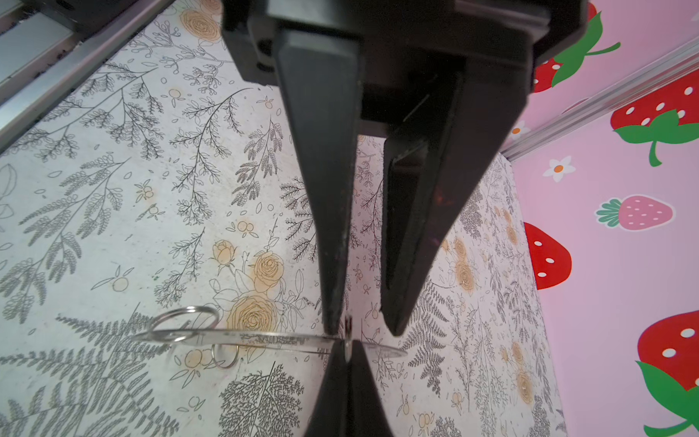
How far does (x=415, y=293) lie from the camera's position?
0.08m

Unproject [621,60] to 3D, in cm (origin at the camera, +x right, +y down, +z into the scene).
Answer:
(54.7, -29.8, 51.3)

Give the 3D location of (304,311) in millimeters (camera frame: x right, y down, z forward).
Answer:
(-41, 79, 237)

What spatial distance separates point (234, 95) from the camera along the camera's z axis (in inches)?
10.53

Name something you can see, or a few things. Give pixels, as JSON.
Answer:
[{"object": "small rings", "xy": [183, 310]}, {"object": "keyring", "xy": [271, 338]}]

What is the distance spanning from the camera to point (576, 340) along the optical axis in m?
0.48

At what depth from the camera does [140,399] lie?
16.1 cm

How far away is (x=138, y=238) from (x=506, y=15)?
23.5 centimetres

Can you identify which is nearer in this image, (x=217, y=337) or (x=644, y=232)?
(x=217, y=337)

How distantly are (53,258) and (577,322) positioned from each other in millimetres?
706

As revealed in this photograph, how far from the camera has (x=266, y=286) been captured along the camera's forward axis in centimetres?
22.5

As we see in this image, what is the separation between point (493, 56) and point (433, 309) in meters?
0.32

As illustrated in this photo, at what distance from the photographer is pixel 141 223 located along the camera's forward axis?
18.8cm

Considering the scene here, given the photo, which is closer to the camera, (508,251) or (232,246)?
(232,246)

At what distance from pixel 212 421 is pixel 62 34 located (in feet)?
0.96

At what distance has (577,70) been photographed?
0.54 metres

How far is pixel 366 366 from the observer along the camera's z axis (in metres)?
0.08
